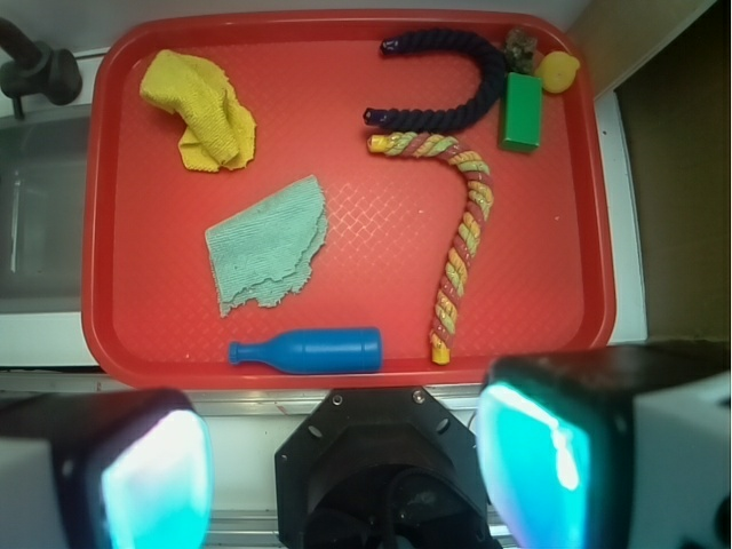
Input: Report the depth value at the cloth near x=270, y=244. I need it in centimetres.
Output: 28.9 centimetres
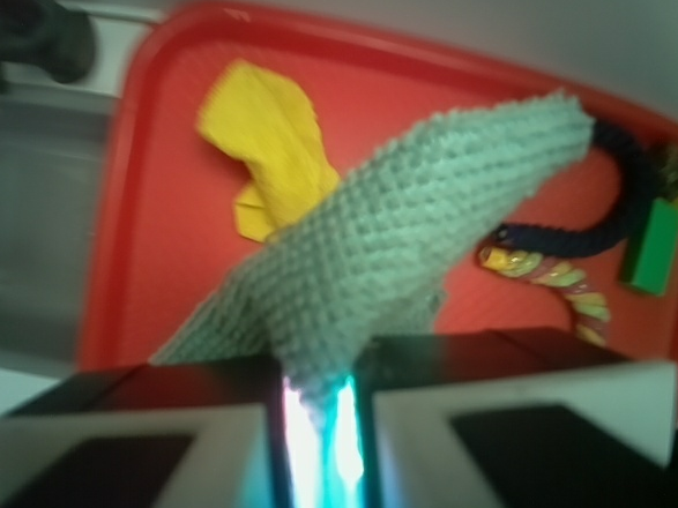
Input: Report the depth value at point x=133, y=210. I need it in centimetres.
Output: 21.1 centimetres
